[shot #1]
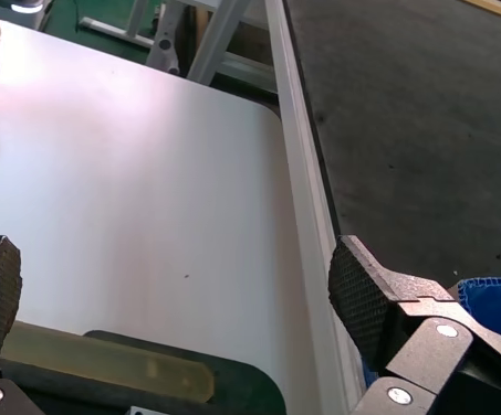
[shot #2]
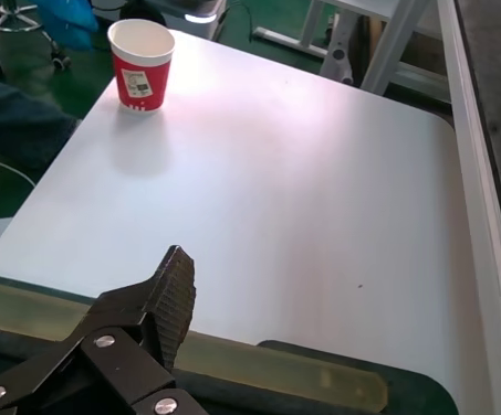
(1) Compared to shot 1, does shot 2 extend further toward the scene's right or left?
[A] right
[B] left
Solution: [B] left
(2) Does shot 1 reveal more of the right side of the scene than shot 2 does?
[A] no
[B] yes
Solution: [B] yes
